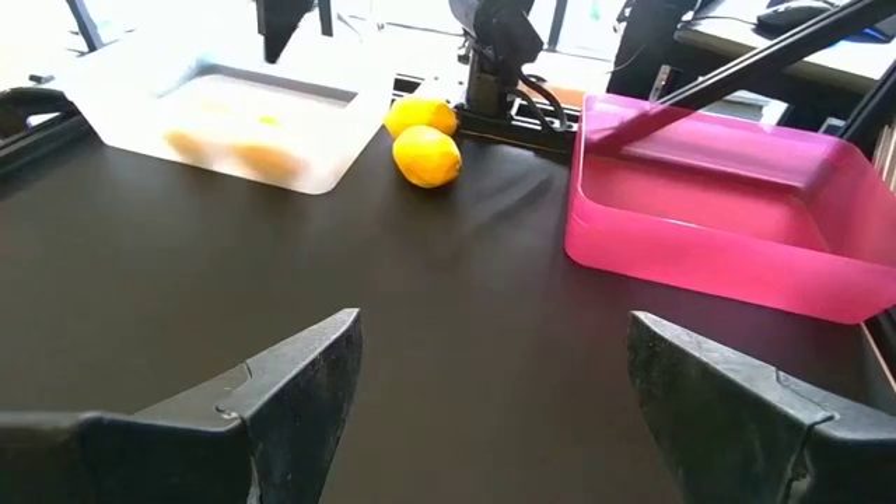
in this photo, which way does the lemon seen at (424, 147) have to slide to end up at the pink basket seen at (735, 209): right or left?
right
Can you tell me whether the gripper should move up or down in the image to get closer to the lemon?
up
